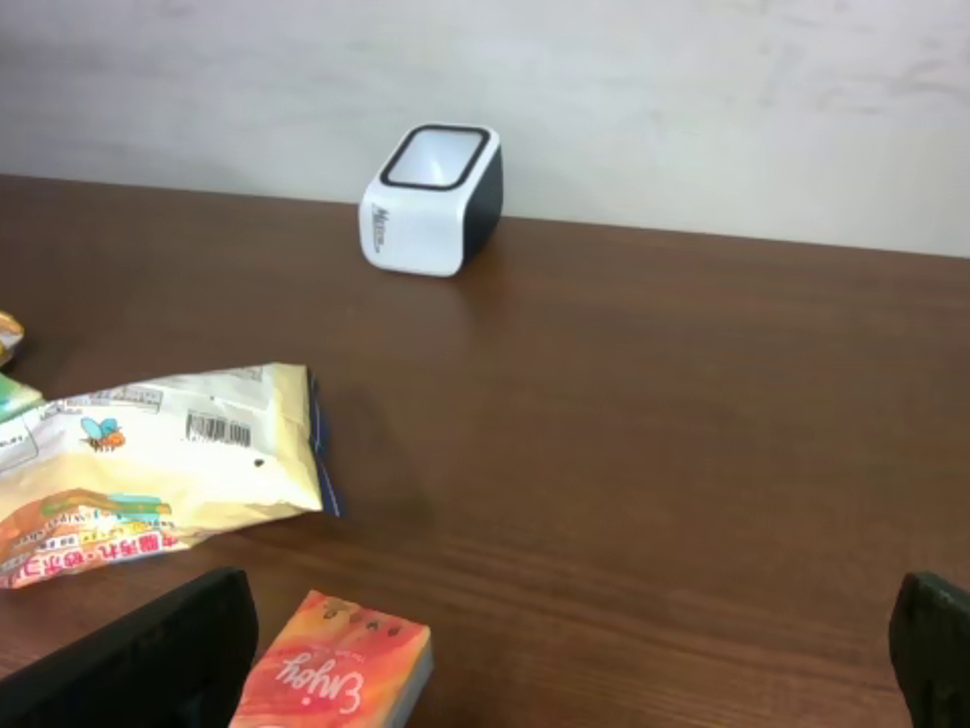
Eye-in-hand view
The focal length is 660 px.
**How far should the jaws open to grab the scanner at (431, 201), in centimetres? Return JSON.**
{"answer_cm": 12.0}

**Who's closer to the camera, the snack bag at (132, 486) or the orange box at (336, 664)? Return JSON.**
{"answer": "orange box"}

